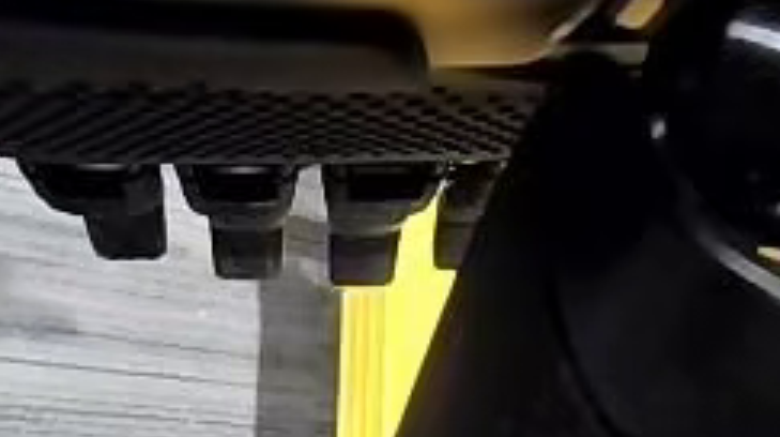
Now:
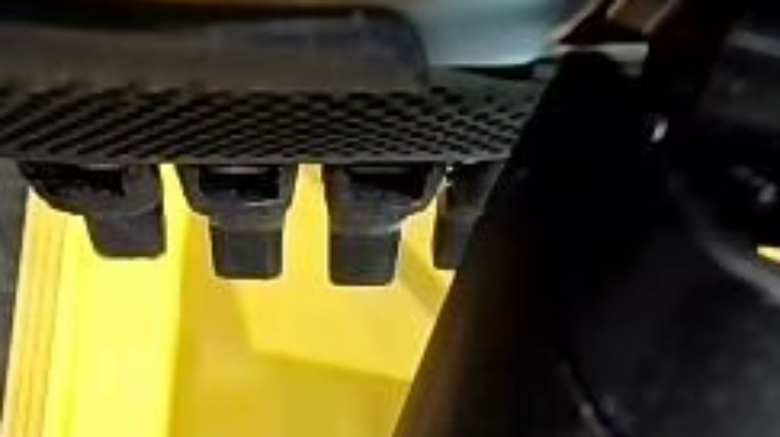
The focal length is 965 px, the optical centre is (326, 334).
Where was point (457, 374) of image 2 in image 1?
on the gripper
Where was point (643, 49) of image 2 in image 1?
on the gripper
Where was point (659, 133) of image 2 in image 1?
on the gripper
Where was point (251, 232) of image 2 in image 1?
on the gripper
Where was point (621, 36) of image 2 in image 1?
on the gripper
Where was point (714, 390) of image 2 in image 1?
on the gripper
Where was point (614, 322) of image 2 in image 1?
on the gripper
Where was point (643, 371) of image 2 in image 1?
on the gripper
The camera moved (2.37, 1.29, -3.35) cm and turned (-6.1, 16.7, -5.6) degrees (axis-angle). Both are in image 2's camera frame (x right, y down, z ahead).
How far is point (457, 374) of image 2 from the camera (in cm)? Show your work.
In image 1: it moves with the camera, so can't triangulate
Depth by eye ≈ 7.2 cm
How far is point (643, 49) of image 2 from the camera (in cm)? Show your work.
In image 1: it moves with the camera, so can't triangulate
Depth by eye ≈ 6.5 cm
